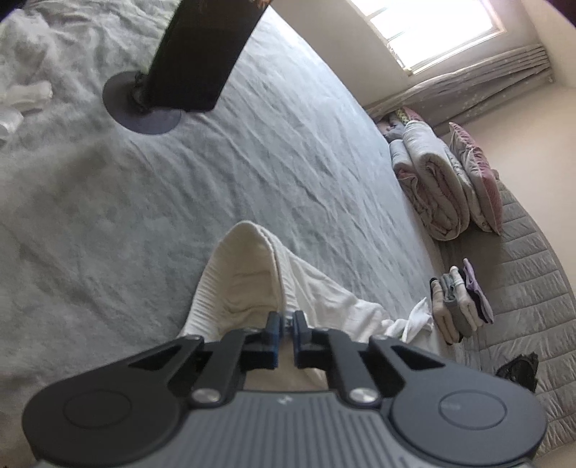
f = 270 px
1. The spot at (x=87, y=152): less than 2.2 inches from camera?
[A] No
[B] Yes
A
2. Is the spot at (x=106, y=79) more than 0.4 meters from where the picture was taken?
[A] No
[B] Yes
A
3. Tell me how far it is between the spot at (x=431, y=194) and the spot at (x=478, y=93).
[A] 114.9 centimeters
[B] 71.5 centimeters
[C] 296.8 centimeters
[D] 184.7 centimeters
D
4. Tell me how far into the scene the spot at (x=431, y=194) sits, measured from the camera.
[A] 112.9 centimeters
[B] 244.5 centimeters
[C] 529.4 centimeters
A
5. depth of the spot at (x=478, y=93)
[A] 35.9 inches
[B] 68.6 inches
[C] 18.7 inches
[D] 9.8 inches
B
